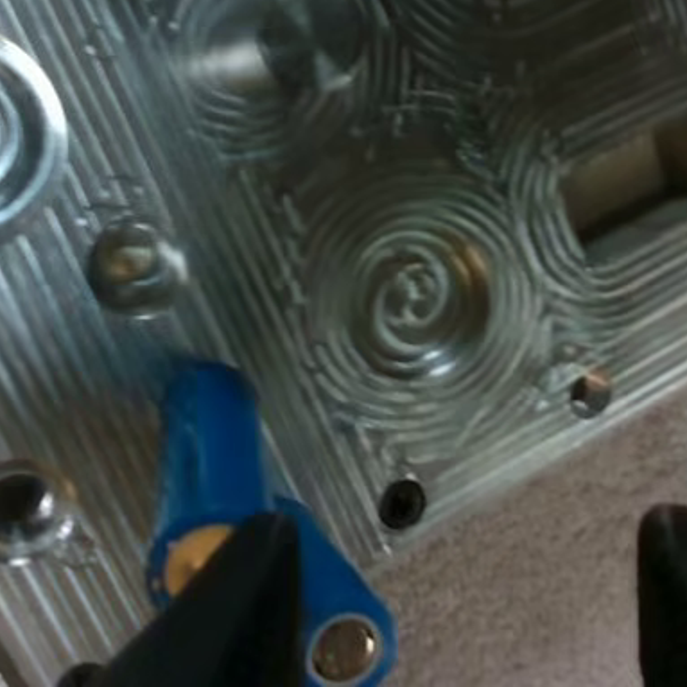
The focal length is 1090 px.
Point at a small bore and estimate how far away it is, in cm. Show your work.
Pixel: (404, 499)
Opposite edges: (402, 481), (402, 530)
Size in pixels = 530 - 481 = 49 px
Actual size ≈ 1.0 cm
Depth = focal length * actual size / size in pixels = 1090 * 1.0 / 49 = 22.2 cm
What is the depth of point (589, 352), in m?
0.23
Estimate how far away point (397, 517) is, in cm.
22.3
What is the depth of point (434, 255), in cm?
21.8
